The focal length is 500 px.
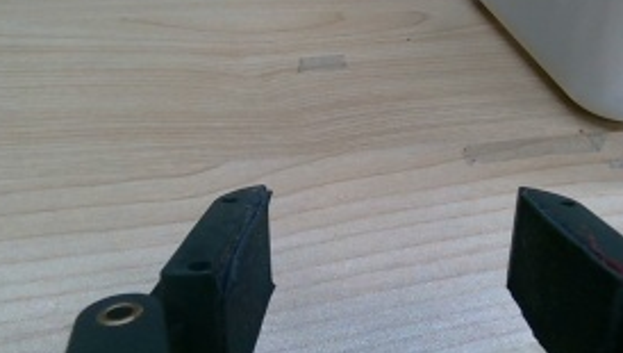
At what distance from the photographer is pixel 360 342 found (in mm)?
123

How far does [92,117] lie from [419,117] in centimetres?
11.7

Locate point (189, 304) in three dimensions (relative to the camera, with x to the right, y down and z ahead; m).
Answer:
(-0.017, 0.018, 0.071)

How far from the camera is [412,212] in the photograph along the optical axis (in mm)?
155

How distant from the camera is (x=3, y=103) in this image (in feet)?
0.582

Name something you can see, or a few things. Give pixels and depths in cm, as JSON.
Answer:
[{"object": "tub", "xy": [592, 46], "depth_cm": 17.7}]

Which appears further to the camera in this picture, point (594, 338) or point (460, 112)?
point (460, 112)

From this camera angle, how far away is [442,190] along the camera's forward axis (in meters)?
0.162

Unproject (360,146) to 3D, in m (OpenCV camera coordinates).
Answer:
(0.017, -0.010, 0.175)

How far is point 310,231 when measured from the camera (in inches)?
5.78

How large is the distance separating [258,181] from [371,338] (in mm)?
63

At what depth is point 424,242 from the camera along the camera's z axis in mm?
147

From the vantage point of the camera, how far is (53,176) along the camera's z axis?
0.156m

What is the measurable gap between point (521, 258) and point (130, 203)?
0.111 metres

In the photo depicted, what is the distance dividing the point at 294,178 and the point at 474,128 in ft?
0.245

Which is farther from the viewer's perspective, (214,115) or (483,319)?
(214,115)

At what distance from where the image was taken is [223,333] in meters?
0.072

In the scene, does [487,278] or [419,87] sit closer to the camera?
[487,278]
